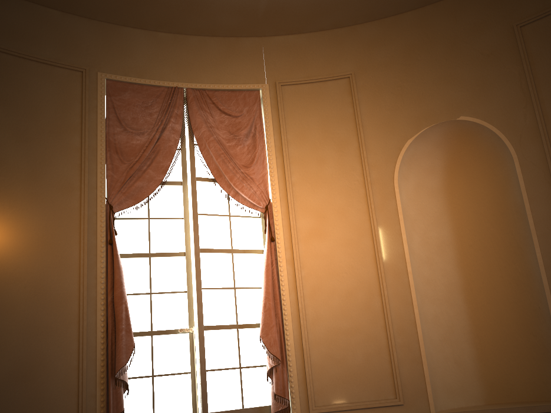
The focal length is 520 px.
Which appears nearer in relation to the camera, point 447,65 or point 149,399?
point 149,399

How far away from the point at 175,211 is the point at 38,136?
116cm

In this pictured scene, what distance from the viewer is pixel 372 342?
3.94 m

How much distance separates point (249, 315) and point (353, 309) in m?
0.84

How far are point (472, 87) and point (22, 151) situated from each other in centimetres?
350

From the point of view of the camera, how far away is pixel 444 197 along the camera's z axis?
180 inches

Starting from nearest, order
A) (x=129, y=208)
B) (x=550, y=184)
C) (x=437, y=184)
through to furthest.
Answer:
(x=550, y=184) → (x=129, y=208) → (x=437, y=184)

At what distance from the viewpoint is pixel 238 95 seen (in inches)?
184

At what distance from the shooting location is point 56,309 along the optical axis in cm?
359

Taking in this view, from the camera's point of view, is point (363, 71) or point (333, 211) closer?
point (333, 211)

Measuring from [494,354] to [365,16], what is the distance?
310 centimetres

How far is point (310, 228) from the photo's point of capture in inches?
168

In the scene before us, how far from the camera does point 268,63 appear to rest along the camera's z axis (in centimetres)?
478

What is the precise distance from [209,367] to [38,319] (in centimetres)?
125

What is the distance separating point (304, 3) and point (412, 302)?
264 centimetres

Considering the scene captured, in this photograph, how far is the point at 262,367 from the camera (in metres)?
4.10

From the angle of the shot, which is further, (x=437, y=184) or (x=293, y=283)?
(x=437, y=184)

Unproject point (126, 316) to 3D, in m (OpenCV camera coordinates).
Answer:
(-1.04, 0.77, 3.66)

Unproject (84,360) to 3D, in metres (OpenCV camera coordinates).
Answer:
(-1.30, 1.05, 3.54)

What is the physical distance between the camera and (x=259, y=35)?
4.86m

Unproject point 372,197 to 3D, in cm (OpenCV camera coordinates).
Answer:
(79, -7, 427)

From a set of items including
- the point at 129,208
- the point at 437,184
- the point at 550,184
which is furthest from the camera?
the point at 437,184

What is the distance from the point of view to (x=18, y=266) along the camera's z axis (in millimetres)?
3553
